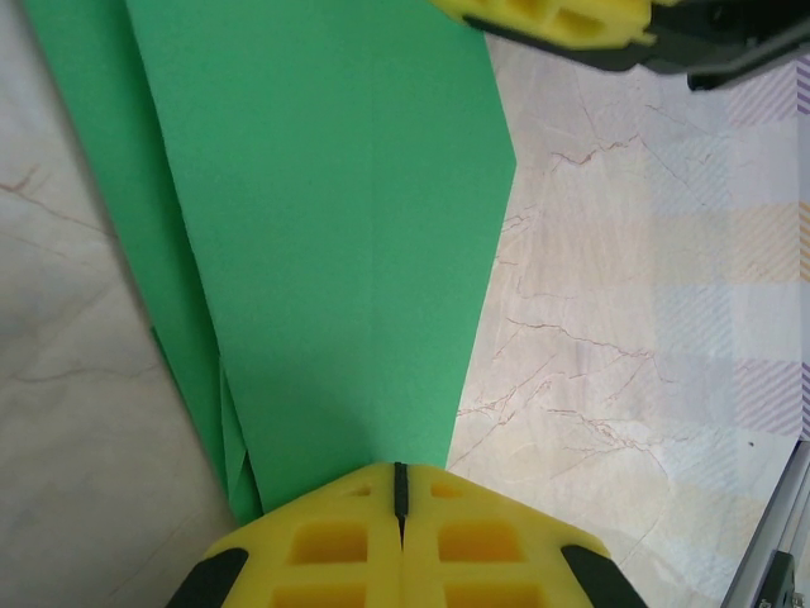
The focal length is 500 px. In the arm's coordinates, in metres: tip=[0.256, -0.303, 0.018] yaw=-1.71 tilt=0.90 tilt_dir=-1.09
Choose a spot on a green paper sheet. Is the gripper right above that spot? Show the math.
Green paper sheet: at (85, 34)
Where the gripper would land: (382, 487)
Error right in the picture ≈ -0.052 m
Error up in the picture ≈ 0.068 m
Picture right, in the arm's axes = (cos(yaw), sin(yaw)) = (cos(-1.71), sin(-1.71)) = (-0.139, -0.990)
Picture up, in the arm's axes = (-sin(yaw), cos(yaw)) = (0.990, -0.139)
Move = error right × picture right + error up × picture up = -0.052 × (-0.139, -0.990) + 0.068 × (0.990, -0.139) = (0.075, 0.042) m
Target = tip + move = (0.256, -0.303) + (0.075, 0.042) = (0.331, -0.261) m
Length of the move = √(0.075² + 0.042²) = 0.086 m
Lined up (within 0.02 m)? 0.086 ≥ 0.02, so no
